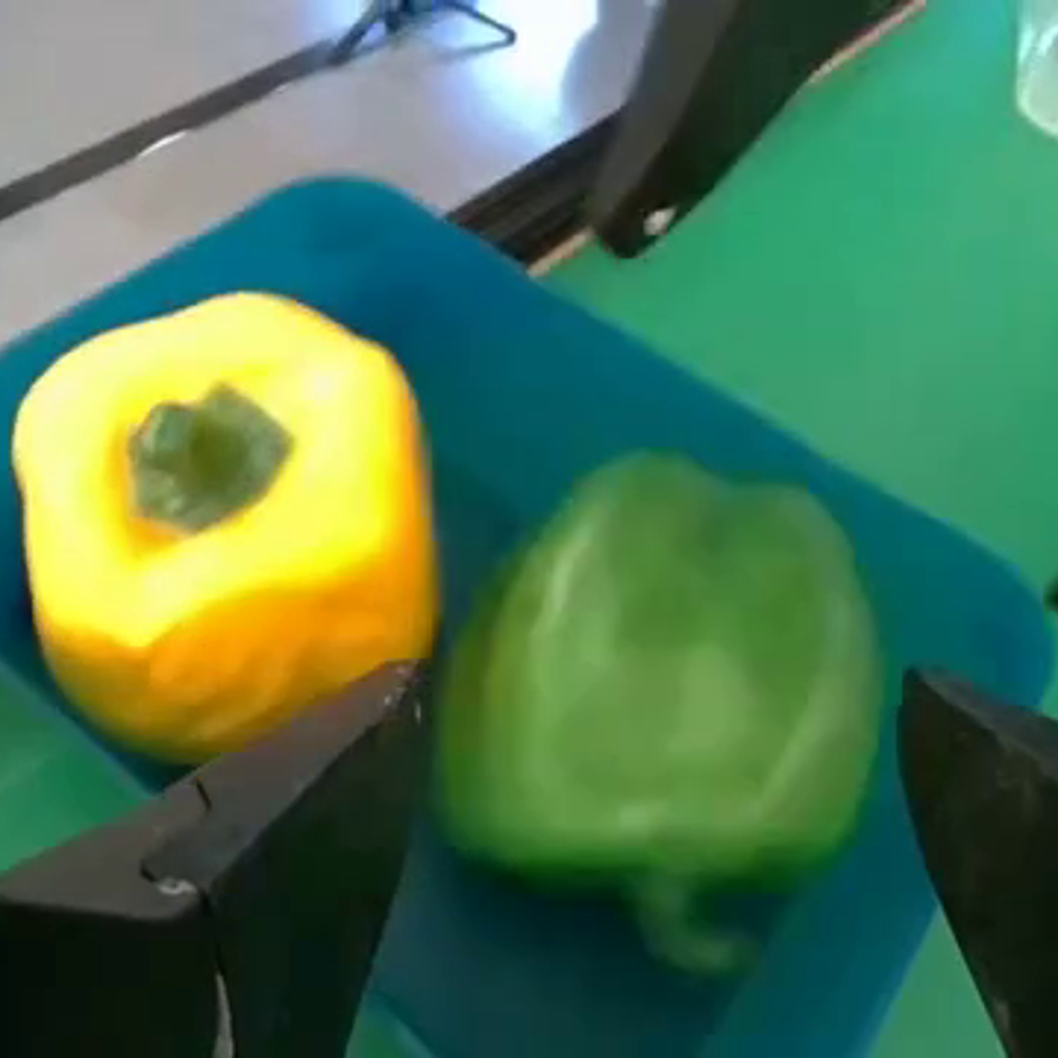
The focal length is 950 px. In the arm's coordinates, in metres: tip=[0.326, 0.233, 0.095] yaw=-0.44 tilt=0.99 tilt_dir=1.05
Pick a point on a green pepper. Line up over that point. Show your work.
Green pepper: pixel (659, 706)
Where the gripper would land: (618, 830)
Offset right in the picture ≈ 0.007 m
Offset up in the picture ≈ 0.019 m
Picture right, in the arm's axes = (cos(yaw), sin(yaw)) = (cos(-0.44), sin(-0.44)) = (0.905, -0.426)
Picture up, in the arm's axes = (-sin(yaw), cos(yaw)) = (0.426, 0.905)
Move = offset right × picture right + offset up × picture up = 0.007 × (0.905, -0.426) + 0.019 × (0.426, 0.905) = (0.014, 0.014) m
Target = tip + move = (0.326, 0.233) + (0.014, 0.014) = (0.340, 0.247) m
Length of the move = √(0.014² + 0.014²) = 0.01980 m
Already lined up (within 0.02 m)? 0.01980 < 0.02, so yes
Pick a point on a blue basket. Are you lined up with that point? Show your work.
Blue basket: pixel (512, 351)
Where the gripper would land: (618, 830)
Offset right in the picture ≈ -0.021 m
Offset up in the picture ≈ 0.114 m
Picture right, in the arm's axes = (cos(yaw), sin(yaw)) = (cos(-0.44), sin(-0.44)) = (0.905, -0.426)
Picture up, in the arm's axes = (-sin(yaw), cos(yaw)) = (0.426, 0.905)
Move = offset right × picture right + offset up × picture up = -0.021 × (0.905, -0.426) + 0.114 × (0.426, 0.905) = (0.030, 0.112) m
Target = tip + move = (0.326, 0.233) + (0.030, 0.112) = (0.356, 0.345) m
Length of the move = √(0.030² + 0.112²) = 0.116 m
Lined up (within 0.02 m)? 0.116 ≥ 0.02, so no
